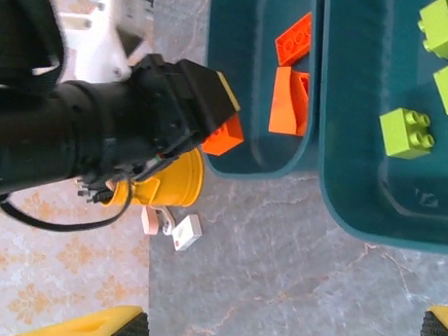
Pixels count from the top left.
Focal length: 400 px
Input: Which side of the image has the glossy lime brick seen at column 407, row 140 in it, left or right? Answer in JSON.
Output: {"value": "right"}
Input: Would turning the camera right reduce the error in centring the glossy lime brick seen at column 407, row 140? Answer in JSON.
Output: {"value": "yes"}
